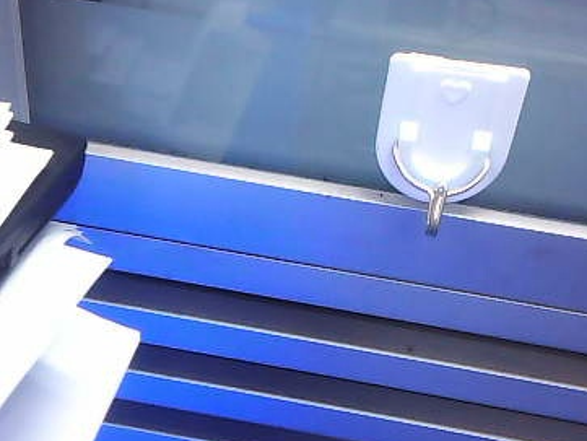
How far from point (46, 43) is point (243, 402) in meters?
0.230

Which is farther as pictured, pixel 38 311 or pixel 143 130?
pixel 143 130

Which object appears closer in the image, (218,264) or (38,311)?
(38,311)

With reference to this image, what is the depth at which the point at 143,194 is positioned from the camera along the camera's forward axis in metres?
0.405

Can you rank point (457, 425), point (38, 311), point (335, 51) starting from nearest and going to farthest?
point (38, 311) < point (335, 51) < point (457, 425)

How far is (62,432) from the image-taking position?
0.845 feet

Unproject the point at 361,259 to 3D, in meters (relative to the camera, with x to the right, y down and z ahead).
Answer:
(0.038, 0.022, 0.406)

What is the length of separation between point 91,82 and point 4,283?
0.204 m

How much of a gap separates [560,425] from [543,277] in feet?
0.310

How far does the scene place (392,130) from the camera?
33.6 cm

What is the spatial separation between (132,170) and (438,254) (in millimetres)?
171

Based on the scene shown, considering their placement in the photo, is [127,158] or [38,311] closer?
[38,311]

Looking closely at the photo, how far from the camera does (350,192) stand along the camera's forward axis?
1.295ft

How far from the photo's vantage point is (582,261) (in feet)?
1.268

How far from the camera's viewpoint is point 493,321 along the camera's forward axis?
1.349 ft

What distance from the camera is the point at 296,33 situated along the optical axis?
37.8 cm

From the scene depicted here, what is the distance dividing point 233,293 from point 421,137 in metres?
0.158

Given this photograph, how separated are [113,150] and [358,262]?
0.486 feet

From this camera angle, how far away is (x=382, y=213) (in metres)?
0.387

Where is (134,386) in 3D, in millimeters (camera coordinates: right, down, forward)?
(-95, 99, 439)

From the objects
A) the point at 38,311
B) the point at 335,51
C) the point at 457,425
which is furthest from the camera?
the point at 457,425

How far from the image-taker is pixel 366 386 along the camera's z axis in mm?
435

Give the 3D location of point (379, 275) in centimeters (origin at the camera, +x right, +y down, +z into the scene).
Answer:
(4.8, 3.1, 40.9)
